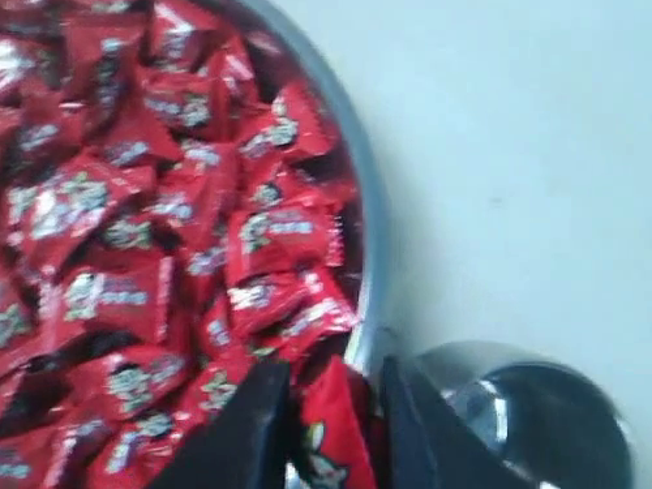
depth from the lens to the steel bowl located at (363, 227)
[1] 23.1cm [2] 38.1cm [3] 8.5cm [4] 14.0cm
[1] 23.1cm
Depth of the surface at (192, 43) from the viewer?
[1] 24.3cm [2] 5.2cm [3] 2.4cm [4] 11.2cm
[1] 24.3cm
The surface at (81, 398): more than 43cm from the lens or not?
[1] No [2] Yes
[1] No
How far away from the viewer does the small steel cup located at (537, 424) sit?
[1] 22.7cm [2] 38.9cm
[1] 22.7cm
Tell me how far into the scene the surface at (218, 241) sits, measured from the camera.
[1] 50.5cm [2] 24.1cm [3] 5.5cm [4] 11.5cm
[2] 24.1cm
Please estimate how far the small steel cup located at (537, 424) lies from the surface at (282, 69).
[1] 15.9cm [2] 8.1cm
[1] 15.9cm
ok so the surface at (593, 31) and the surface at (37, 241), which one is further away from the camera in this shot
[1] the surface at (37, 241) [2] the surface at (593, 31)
[2] the surface at (593, 31)
